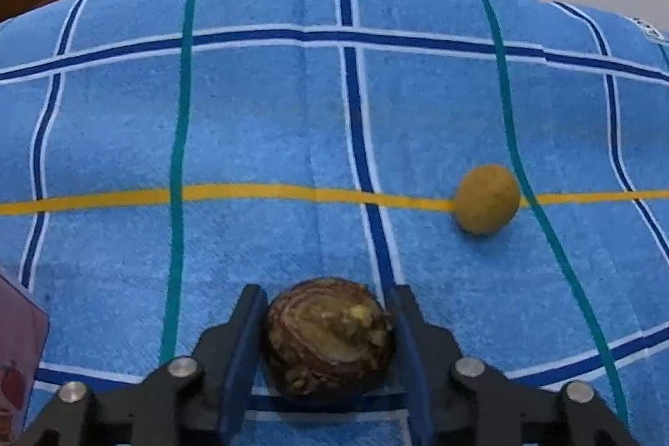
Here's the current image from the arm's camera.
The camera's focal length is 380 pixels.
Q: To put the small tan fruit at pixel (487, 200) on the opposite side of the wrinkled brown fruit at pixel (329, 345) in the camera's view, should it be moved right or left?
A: left
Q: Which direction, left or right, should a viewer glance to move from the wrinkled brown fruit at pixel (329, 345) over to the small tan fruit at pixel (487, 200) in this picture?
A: right
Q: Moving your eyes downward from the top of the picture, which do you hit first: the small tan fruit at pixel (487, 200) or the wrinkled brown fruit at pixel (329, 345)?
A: the small tan fruit
